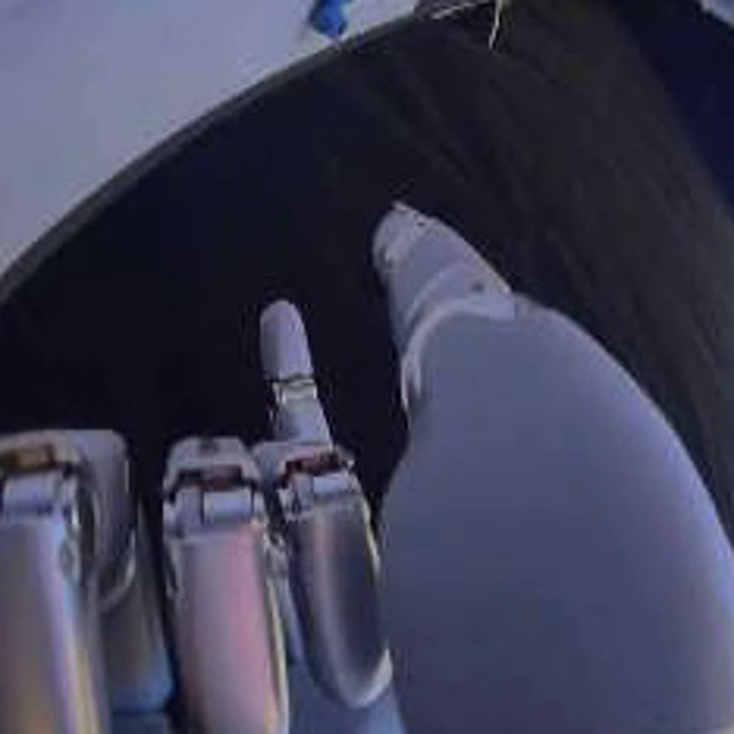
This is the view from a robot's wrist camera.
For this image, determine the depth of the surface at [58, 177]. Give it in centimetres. 16.7 cm
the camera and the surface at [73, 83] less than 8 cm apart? no
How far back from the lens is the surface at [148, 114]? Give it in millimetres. 199 mm
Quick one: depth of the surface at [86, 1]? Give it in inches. 4.6 in
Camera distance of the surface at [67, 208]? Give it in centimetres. 18.9 cm
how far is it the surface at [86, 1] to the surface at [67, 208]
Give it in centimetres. 9.8 cm
